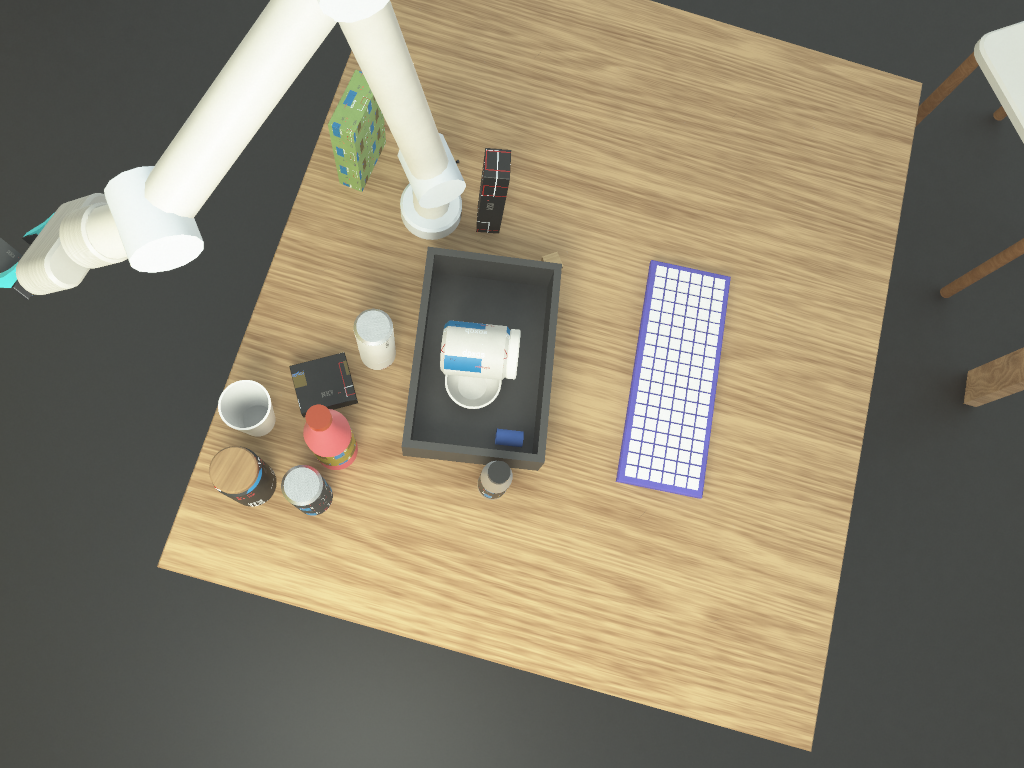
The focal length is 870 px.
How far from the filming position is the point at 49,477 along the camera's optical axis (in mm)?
1806

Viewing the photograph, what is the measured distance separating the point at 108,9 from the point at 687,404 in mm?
1726

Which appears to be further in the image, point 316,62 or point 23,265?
point 316,62

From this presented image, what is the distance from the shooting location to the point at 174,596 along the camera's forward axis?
177.2 cm

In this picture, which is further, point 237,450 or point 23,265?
point 237,450

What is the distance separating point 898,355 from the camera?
206.1 cm

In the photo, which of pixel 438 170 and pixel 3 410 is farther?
pixel 3 410

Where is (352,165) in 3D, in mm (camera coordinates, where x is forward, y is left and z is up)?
(1289, 237, 325)

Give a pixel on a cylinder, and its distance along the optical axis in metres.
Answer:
[509, 437], 1.266 metres

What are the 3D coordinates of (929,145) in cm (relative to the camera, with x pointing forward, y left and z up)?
(221.3, -106.5, 60.8)

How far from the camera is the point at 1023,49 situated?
175.0 cm

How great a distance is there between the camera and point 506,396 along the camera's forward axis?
4.281 feet

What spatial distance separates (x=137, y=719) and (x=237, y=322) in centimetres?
83.6

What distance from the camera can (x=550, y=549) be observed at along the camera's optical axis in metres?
1.258

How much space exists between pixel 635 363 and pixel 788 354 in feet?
0.824

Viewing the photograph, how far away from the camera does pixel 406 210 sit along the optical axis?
1.329m

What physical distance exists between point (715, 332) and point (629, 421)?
0.658 feet

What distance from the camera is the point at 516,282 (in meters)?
1.349
